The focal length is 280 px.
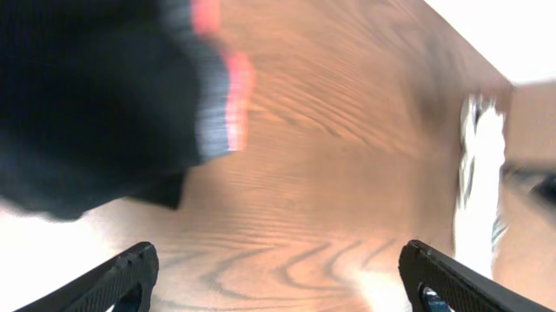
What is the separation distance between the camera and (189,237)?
33.9 centimetres

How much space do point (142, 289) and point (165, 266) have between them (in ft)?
0.879

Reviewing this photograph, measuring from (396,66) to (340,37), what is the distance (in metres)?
0.168

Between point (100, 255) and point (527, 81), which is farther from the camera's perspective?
point (527, 81)

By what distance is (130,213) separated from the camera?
0.301m

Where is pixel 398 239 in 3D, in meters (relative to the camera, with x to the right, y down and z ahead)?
(0.251, 0.178, 0.596)

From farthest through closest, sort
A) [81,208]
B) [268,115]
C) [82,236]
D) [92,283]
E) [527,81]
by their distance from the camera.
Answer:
[527,81]
[268,115]
[82,236]
[81,208]
[92,283]

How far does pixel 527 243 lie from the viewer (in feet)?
2.882

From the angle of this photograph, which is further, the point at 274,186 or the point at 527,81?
the point at 527,81

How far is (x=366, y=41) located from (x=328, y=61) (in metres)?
0.111

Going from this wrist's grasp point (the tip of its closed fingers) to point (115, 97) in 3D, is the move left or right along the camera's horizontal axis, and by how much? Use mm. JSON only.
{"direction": "left", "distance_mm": 140}

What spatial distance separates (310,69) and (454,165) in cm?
53.7

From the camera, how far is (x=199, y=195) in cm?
34.4

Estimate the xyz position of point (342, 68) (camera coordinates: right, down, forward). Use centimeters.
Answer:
(10.8, -15.1, 48.6)

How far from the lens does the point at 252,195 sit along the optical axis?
388mm

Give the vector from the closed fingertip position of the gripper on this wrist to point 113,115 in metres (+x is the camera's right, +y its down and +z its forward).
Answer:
(-0.141, -0.068, 0.143)

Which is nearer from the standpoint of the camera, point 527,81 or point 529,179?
point 529,179

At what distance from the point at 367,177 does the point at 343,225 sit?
10.4 centimetres

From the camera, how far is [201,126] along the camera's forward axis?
28.2 centimetres

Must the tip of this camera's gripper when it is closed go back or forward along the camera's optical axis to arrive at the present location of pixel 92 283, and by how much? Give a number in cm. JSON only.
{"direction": "back", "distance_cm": 3.1}

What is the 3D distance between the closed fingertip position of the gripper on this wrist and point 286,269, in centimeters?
35.8

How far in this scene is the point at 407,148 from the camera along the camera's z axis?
60.8cm

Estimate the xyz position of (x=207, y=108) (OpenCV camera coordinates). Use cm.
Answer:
(-7.3, -4.8, 28.4)

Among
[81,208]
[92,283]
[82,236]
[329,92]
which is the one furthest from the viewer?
[329,92]

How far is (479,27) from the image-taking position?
708 mm

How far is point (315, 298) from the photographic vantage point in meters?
0.462

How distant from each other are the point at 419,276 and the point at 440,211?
72.7 centimetres
